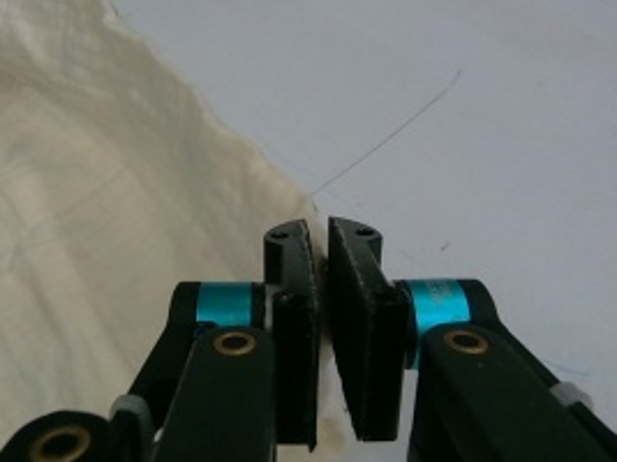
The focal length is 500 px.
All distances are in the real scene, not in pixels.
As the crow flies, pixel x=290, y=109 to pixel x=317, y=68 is 33 millimetres.
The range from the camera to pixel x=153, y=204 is 220 millimetres.
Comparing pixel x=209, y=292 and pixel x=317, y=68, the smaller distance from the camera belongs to pixel x=209, y=292.
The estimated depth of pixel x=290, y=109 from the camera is 246 millimetres.
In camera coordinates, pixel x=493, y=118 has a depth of 230 millimetres.
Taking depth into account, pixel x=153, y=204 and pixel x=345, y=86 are 110 millimetres apart.
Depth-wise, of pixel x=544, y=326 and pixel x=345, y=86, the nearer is pixel x=544, y=326.
